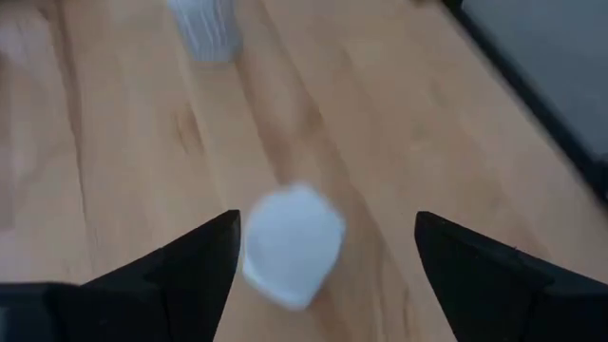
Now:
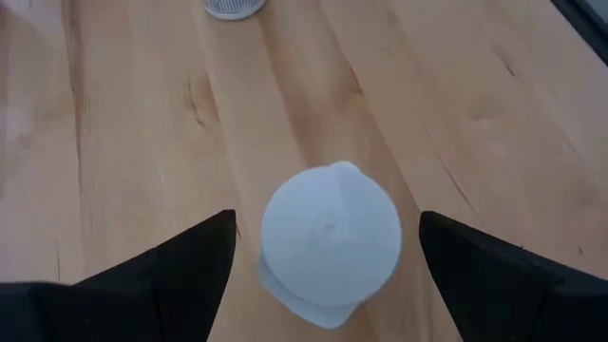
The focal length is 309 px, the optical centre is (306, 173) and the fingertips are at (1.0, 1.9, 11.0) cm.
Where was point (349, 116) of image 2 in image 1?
[313, 141]
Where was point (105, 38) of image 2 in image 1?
[99, 81]
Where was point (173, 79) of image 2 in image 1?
[161, 113]
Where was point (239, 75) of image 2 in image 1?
[219, 109]
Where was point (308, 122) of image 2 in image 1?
[279, 146]
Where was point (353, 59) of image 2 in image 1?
[316, 95]
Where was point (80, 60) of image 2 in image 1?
[77, 102]
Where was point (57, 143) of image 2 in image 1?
[59, 176]
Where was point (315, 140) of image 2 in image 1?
[286, 161]
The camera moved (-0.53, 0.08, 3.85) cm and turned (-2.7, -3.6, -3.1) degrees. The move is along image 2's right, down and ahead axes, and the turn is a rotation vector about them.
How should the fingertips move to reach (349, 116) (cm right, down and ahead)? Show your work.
Match in image 1: (313, 141)
Lens distortion: small
Without the rotation = (313, 141) rotated by (2.7, 3.6, 3.1) degrees = (335, 127)
Parallax in x = 335 - 349 = -14 px
Pixels from centre = 335 - 306 = 29 px
Depth = (focal length × move right - pixels from centre × move ahead) / parallax = (309 × (-0.53) - 29 × 3.85) / (-14) = (-163.77 - 111.65) / (-14) = -275.42 / (-14) = 19.7 cm
Right of the camera = (x - centre x) × depth / focal length = (349 - 306) × 19.7 / 309 = 2.7 cm
Down from the camera = (y - centre y) × depth / focal length = (116 - 173) × 19.7 / 309 = -3.6 cm
Offset = (right, down, depth) - fingertips = (2.7, -3.6, 19.7) - (1.0, 1.9, 11.0) = (1.7, -5.5, 8.7) cm
Between the fingers? no
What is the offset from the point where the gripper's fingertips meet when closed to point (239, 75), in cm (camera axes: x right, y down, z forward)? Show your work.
Match in image 1: (219, 109)
Lens distortion: small
Without the rotation = (219, 109) rotated by (2.7, 3.6, 3.1) degrees = (243, 91)
Parallax in y = 91 - 75 = 16 px
Pixels from centre = 91 - 173 = -82 px
Depth = (focal length × move down - pixels from centre × move ahead) / parallax = (309 × 0.08 - (-82) × 3.85) / 16 = (24.72 - (-315.7)) / 16 = 340.42 / 16 = 21.3 cm
Right of the camera = (x - centre x) × depth / focal length = (239 - 306) × 21.3 / 309 = -4.6 cm
Down from the camera = (y - centre y) × depth / focal length = (75 - 173) × 21.3 / 309 = -6.8 cm
Offset = (right, down, depth) - fingertips = (-4.6, -6.8, 21.3) - (1.0, 1.9, 11.0) = (-5.6, -8.7, 10.3) cm
Between the fingers? no
